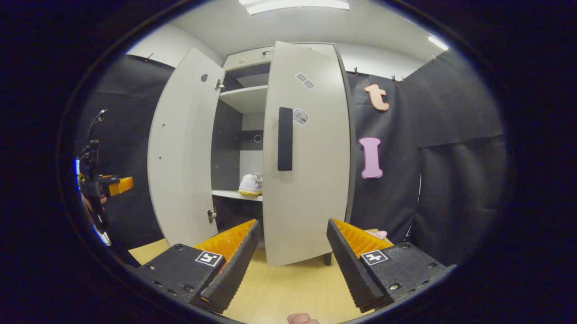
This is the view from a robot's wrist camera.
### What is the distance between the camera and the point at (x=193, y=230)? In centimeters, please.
Roughly 35.1 centimeters.

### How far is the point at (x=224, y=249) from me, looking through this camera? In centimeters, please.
It's roughly 8.3 centimeters from the lens.

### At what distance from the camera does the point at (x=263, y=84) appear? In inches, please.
Approximately 26.6 inches.

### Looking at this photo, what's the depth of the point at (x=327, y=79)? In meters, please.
Roughly 0.369 meters from the viewpoint.

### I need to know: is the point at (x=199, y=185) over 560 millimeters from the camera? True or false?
False

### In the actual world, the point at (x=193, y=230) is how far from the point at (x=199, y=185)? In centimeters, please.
approx 18.0 centimeters

